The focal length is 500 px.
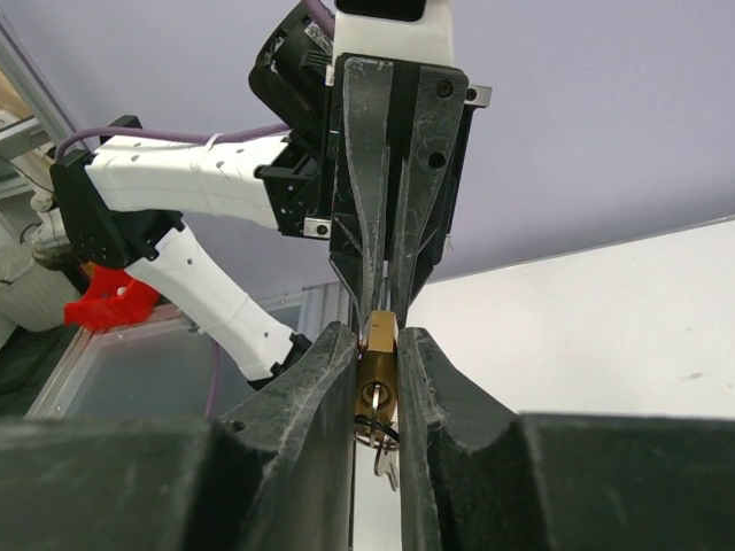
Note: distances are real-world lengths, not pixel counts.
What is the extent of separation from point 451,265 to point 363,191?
67.3 centimetres

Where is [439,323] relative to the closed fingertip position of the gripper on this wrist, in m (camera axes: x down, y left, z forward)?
(0.057, -0.110, 0.624)

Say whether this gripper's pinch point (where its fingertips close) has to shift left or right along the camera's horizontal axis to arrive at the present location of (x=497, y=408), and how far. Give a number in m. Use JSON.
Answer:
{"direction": "right", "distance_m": 0.019}

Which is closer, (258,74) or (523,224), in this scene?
(258,74)

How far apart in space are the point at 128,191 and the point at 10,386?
2423 millimetres

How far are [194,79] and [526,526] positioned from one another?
738mm

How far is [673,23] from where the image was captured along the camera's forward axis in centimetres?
61.6

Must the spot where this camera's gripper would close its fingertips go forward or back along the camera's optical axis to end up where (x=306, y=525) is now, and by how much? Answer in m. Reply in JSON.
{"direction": "back", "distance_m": 0.089}

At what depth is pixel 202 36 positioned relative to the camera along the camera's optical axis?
0.634 metres

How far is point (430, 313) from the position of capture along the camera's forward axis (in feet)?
2.605

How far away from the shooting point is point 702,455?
0.104ft

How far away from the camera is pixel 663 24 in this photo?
0.616m

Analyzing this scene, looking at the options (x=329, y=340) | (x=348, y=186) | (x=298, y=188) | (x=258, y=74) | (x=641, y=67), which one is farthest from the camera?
(x=641, y=67)

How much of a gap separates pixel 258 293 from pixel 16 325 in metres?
2.339

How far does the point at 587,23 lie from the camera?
61.8cm

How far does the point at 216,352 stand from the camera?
0.850 meters

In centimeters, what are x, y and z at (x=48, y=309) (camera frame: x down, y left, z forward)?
(16.7, 157.9, 250.3)

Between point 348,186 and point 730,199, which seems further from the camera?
point 730,199

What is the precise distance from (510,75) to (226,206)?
453 millimetres

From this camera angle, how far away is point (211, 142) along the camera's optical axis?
0.415 metres

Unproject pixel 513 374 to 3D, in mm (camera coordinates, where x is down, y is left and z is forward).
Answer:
(134, -198, 661)

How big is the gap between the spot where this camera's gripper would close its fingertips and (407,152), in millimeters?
107

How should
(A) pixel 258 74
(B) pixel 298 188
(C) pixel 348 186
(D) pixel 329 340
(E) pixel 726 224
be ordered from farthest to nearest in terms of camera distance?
(E) pixel 726 224, (B) pixel 298 188, (A) pixel 258 74, (C) pixel 348 186, (D) pixel 329 340

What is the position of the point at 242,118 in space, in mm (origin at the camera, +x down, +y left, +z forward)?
(-222, 175, 705)

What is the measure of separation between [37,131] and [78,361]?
42.5 centimetres

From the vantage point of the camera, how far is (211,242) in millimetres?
858

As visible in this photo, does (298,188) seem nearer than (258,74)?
No
